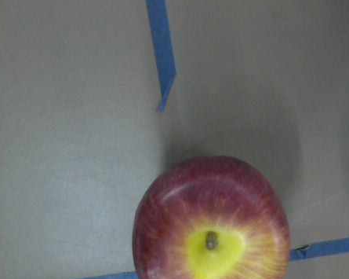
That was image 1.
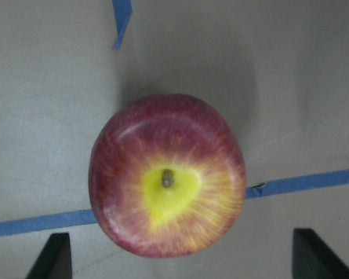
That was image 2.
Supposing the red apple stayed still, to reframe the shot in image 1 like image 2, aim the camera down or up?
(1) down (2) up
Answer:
(1) down
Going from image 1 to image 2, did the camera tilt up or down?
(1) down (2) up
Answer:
(1) down
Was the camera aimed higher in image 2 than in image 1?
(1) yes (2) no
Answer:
(2) no
